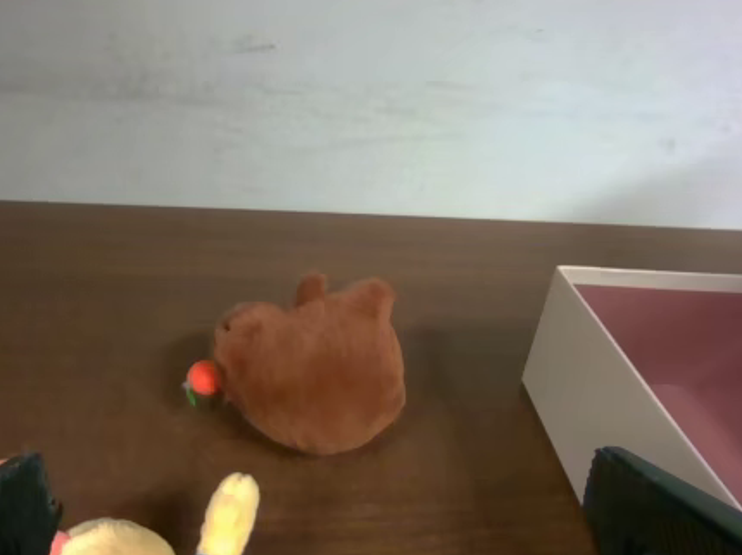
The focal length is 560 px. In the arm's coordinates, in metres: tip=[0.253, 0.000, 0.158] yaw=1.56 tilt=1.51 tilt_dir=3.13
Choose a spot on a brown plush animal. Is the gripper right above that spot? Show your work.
Brown plush animal: at (308, 357)
Spot straight below the gripper: below the image
Error right in the image ~ -0.003 m
Error up in the image ~ 0.173 m
Image right, in the arm's axes = (cos(yaw), sin(yaw)) = (cos(1.56), sin(1.56)) = (0.011, 1.000)
Image up, in the arm's axes = (-sin(yaw), cos(yaw)) = (-1.000, 0.011)
Move = error right * image right + error up * image up = -0.003 * (0.011, 1.000) + 0.173 * (-1.000, 0.011) = (-0.173, -0.001) m
Target = tip + move = (0.253, 0.000) + (-0.173, -0.001) = (0.080, -0.001) m
Distance to move = sqrt((-0.173)**2 + (-0.001)**2) = 0.173 m
Lined up (within 0.02 m)? 0.173 >= 0.02, so no
